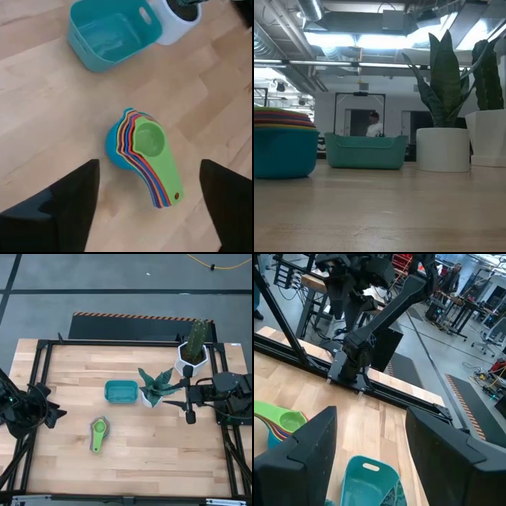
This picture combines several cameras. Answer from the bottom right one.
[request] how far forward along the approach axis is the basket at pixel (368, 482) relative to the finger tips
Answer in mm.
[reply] 246 mm.
